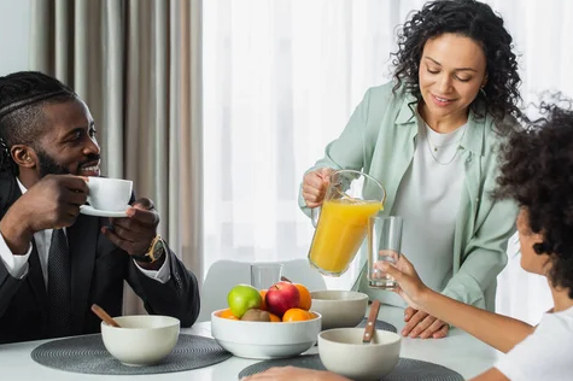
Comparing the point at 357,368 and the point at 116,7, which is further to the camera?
the point at 116,7

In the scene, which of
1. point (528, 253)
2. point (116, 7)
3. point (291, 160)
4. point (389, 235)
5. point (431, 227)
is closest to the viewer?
point (528, 253)

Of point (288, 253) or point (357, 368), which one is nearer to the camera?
point (357, 368)

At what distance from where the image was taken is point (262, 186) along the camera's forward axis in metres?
3.41

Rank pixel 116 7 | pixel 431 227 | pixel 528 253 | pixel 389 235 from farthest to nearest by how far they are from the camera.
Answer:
pixel 116 7 > pixel 431 227 > pixel 389 235 > pixel 528 253

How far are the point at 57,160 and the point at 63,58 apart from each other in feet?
3.44

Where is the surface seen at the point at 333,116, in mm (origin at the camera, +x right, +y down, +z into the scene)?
(190, -300, 3542)

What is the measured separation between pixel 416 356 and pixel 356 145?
32.0 inches

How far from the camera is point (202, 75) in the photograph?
3.18 m

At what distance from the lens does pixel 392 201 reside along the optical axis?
2.28 metres

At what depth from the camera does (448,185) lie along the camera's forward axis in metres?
2.27

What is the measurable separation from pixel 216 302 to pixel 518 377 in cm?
138

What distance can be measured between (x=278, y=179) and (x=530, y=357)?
2.27 metres

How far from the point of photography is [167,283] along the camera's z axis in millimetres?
1929

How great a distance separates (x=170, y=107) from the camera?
10.1 ft

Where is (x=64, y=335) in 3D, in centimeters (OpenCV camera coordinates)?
(-48, 31, 190)

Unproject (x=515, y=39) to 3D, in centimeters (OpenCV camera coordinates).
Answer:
(104, -68, 396)

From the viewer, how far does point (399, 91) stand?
234cm

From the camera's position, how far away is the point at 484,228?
2231mm

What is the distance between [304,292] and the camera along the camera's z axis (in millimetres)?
1719

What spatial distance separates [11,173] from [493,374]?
1190 mm

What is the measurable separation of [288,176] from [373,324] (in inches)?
76.9

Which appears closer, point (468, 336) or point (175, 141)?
point (468, 336)
